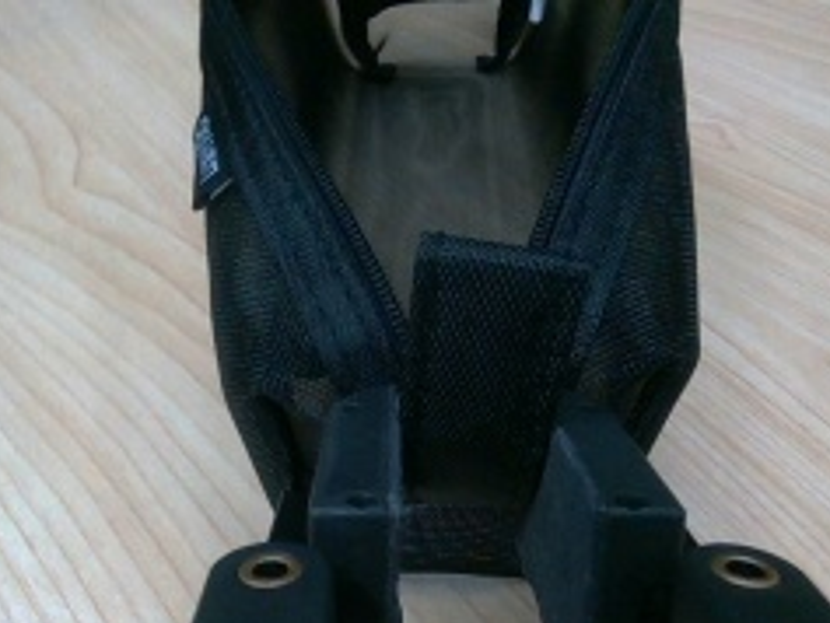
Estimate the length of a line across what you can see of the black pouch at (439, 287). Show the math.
Real size ≈ 6.5 cm
Edge pixels: (215, 287), (695, 287)
Apparent size = 695 − 215 = 480 px
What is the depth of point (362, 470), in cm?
7.9
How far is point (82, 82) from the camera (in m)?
0.27
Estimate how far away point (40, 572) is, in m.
0.15
